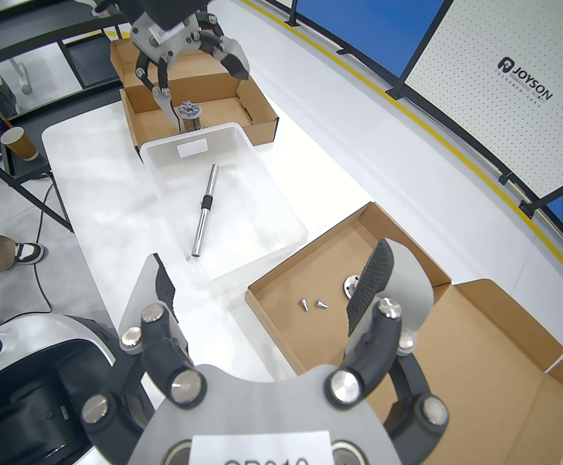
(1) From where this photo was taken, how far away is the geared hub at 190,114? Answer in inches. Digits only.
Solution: 17.8
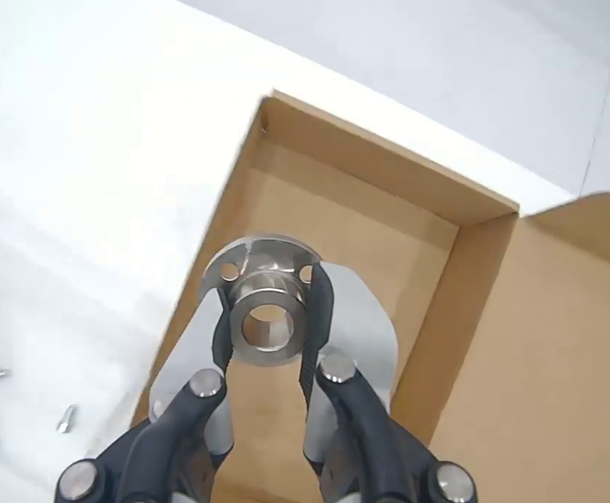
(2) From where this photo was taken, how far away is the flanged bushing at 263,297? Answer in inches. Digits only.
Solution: 4.9
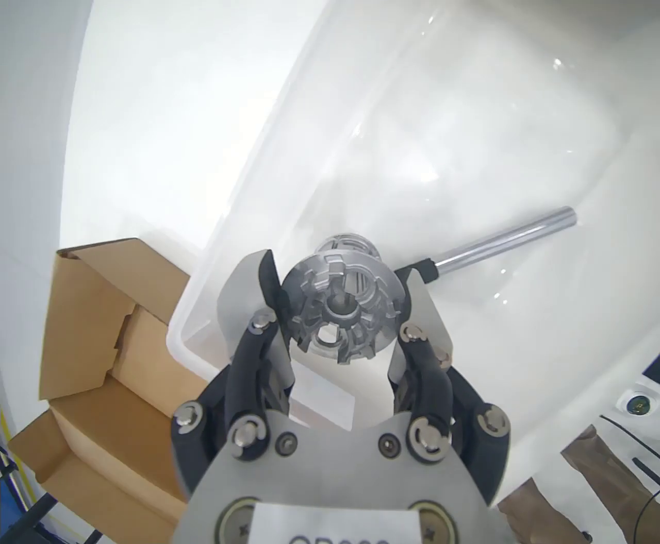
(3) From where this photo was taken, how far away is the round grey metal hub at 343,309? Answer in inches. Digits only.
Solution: 4.7
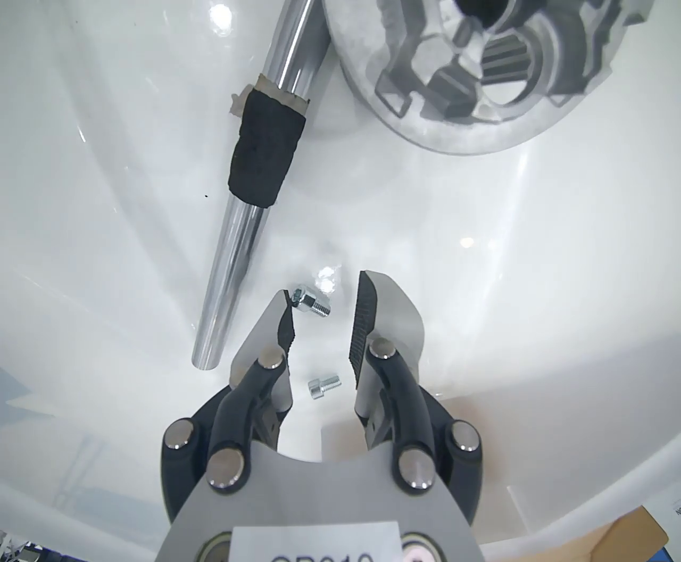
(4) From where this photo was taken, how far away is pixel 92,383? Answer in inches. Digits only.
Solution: 7.2
